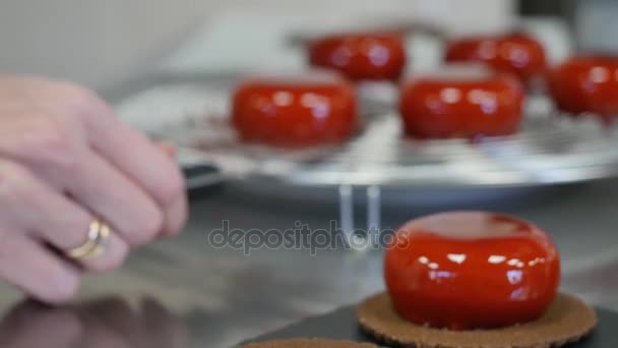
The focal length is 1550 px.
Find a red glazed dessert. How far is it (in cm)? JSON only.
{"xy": [472, 271], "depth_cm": 65.2}
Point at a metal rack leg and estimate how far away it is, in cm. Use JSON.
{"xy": [347, 213], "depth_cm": 81.1}
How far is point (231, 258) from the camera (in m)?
0.793
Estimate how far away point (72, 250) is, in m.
0.732
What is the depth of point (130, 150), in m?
0.750
